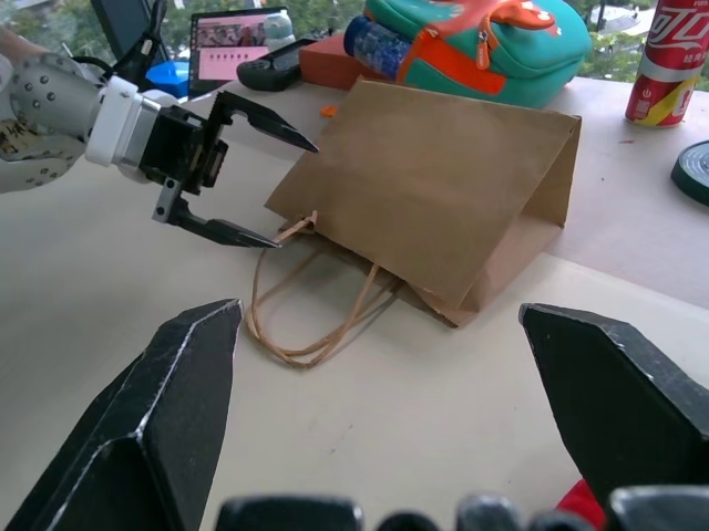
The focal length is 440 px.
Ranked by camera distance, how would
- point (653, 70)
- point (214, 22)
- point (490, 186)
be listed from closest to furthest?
point (490, 186) → point (653, 70) → point (214, 22)

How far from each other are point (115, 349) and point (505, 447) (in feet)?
0.878

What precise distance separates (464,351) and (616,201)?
0.693ft

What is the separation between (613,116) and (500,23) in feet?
0.572

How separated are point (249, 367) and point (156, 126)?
6.60 inches

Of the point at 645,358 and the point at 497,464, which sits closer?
the point at 645,358

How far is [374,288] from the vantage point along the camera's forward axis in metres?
0.327

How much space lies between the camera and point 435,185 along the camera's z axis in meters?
0.305

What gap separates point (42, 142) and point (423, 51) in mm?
351

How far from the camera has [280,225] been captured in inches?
15.86

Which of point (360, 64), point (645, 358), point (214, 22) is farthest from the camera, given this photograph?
point (214, 22)

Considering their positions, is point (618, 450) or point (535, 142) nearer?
point (618, 450)

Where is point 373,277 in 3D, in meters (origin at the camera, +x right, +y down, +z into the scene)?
(0.017, 0.006, 0.307)

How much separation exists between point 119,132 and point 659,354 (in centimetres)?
29.5

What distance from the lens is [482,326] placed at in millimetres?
290

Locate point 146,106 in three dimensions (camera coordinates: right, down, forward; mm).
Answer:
(-129, -103, 276)

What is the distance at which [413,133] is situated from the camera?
0.336 meters

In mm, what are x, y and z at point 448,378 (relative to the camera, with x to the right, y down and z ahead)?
(60, 67, 264)

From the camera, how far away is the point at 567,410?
0.085 metres

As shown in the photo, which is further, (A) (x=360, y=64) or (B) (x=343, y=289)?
(A) (x=360, y=64)

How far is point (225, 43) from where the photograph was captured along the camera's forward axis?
1.023 m

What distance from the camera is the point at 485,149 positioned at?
0.302 metres

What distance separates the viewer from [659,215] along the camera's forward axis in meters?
0.351
